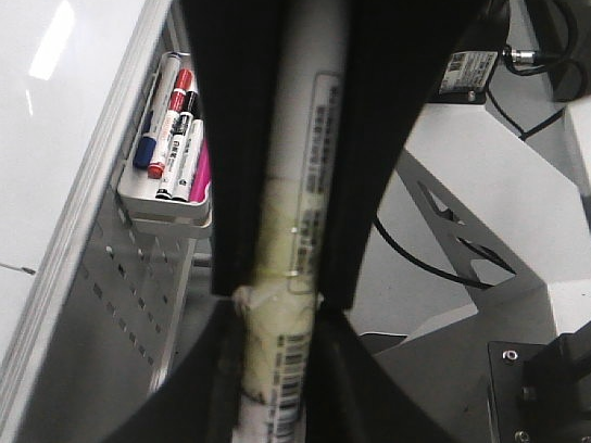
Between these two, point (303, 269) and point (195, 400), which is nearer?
point (195, 400)

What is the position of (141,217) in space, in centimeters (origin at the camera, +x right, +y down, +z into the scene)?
(-15.0, -0.4, 51.9)

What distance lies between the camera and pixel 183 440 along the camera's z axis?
0.07m

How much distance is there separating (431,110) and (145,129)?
0.925ft

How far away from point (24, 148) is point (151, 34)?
13.8 centimetres

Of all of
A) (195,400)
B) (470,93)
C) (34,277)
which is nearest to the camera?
(195,400)

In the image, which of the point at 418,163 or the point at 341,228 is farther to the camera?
the point at 418,163

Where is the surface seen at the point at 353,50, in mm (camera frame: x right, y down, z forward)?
(9, -27, 82)

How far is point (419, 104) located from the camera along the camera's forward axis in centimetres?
8.8

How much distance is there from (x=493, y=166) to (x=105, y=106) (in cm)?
34.0

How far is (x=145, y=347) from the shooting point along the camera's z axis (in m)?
0.64

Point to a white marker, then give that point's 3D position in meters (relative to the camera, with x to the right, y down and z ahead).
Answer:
(299, 232), at (0.001, 0.002, 0.092)

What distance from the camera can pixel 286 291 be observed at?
0.10 metres

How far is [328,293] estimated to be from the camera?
4.05 inches

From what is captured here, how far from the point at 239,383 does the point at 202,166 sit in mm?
448

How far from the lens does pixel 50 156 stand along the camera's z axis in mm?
311

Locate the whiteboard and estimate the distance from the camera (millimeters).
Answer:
(5,113), 297 millimeters

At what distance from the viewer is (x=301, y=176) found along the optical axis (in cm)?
8.8

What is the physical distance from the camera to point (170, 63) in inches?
22.71
